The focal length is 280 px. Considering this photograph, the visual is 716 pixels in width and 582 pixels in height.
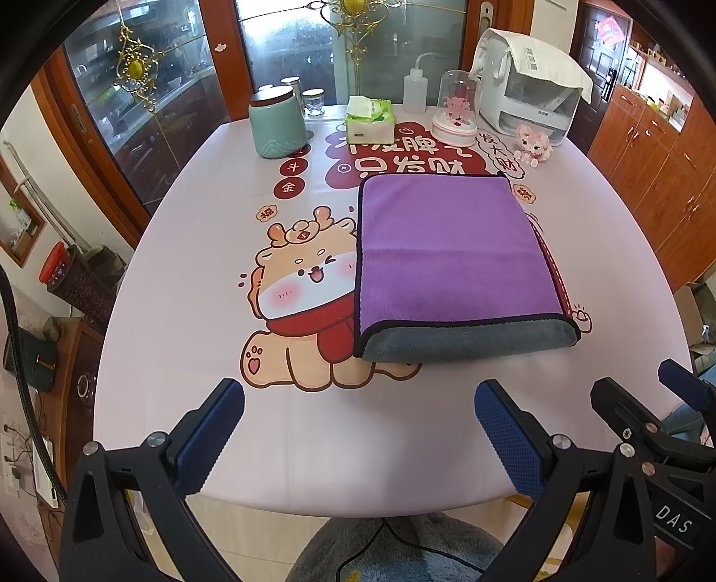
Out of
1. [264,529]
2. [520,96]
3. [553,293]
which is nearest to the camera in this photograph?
[553,293]

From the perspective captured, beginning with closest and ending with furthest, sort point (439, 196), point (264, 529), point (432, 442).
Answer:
point (432, 442) < point (439, 196) < point (264, 529)

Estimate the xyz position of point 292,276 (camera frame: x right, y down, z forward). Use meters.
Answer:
(-0.082, -0.035, 0.350)

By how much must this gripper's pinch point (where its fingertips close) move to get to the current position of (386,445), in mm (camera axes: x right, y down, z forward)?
(31, 108, 120)

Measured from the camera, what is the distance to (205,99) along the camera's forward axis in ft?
4.673

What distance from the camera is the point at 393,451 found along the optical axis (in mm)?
247

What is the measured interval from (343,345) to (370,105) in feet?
1.664

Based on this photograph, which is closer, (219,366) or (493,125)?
(219,366)

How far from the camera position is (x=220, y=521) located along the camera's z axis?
749 mm

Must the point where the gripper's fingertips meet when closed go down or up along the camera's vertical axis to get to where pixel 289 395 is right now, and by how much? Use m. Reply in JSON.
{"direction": "down", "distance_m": 0.064}

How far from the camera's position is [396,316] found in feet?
1.021

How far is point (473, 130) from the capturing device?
1.546 ft

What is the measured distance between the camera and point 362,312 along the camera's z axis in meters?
0.317

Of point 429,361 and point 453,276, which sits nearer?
point 429,361

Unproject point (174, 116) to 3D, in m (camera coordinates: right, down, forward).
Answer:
(-1.179, -1.211, 1.179)

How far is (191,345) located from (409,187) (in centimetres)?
40.3

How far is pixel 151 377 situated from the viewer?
0.941 ft

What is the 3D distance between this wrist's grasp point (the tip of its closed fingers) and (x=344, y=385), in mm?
161

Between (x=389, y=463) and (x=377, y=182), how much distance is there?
40.6cm

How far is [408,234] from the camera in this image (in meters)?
0.370

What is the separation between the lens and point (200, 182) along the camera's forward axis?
0.480 m

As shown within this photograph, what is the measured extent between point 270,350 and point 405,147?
46.7 centimetres

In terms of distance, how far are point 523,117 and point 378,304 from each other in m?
0.625

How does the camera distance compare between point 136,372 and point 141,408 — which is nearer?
point 141,408

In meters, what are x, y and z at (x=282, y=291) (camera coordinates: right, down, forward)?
(-0.093, -0.015, 0.340)

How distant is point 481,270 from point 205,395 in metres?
0.382

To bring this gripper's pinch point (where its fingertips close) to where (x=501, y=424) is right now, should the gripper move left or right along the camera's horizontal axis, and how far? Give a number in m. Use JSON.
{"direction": "right", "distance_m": 0.054}
